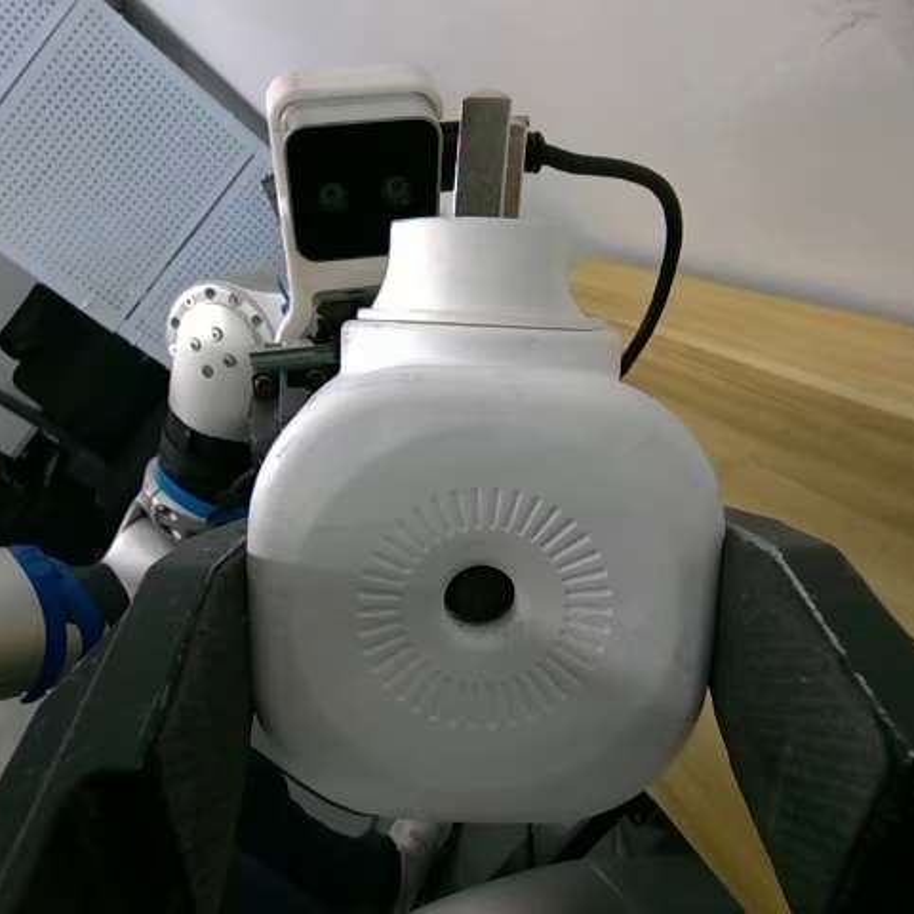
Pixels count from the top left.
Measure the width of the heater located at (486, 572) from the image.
about 5.7 cm
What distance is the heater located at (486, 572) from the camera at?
about 9.1 cm
